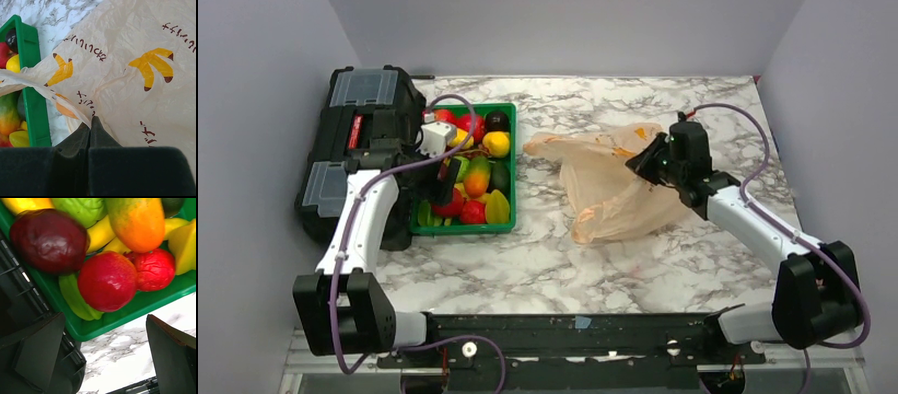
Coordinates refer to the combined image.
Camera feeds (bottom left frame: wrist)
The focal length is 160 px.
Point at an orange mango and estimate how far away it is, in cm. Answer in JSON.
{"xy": [140, 222], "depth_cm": 16.6}
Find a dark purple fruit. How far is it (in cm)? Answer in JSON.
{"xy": [50, 239], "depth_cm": 15.4}
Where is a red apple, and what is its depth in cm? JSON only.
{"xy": [107, 281], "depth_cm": 17.0}
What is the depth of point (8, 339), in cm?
8.4
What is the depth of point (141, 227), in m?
0.168
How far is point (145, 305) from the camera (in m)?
0.229
